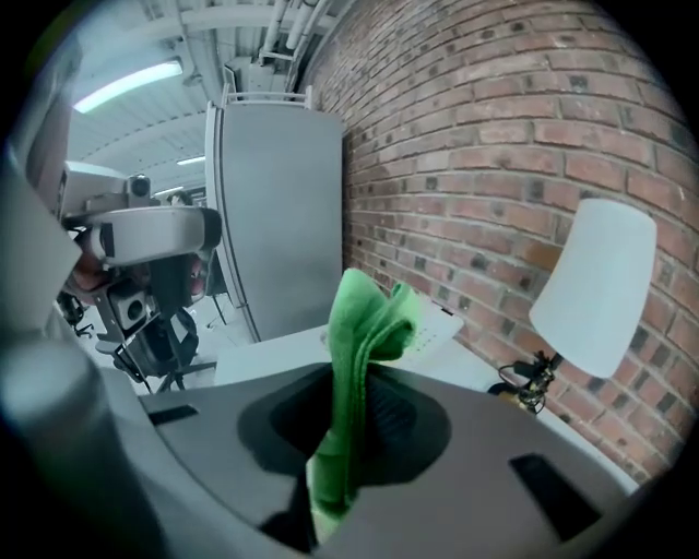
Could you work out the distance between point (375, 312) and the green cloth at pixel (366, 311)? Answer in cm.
0.6cm

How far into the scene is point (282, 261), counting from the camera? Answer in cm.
69.8cm

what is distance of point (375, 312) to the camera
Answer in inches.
4.0in

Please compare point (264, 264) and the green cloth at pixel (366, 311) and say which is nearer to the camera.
The green cloth at pixel (366, 311)

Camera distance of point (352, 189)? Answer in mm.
746mm

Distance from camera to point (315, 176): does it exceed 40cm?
Yes

